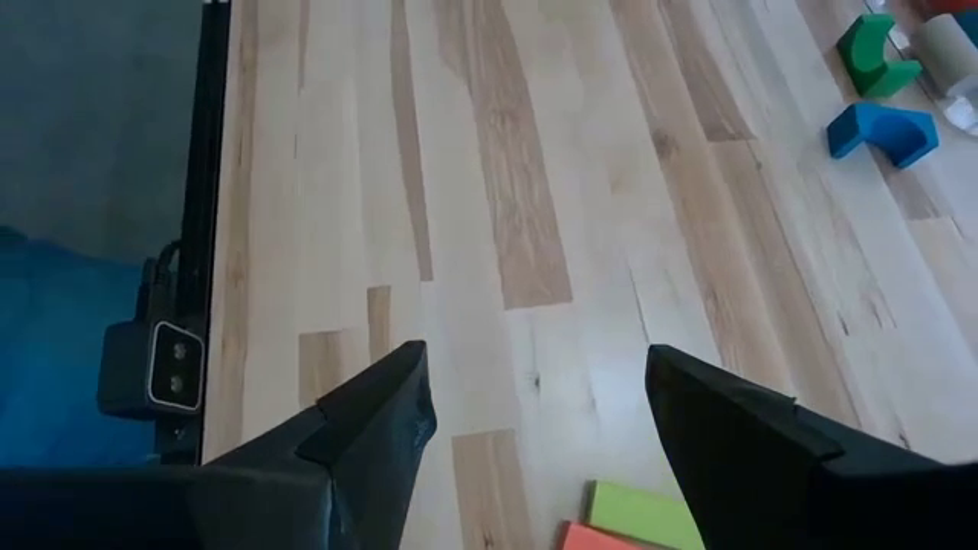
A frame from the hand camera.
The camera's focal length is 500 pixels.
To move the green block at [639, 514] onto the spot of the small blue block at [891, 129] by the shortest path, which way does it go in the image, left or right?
right

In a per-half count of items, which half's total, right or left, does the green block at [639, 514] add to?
right

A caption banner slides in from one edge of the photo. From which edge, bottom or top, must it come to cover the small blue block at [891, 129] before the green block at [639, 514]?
top

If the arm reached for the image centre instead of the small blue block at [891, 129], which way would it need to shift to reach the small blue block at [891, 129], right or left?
right

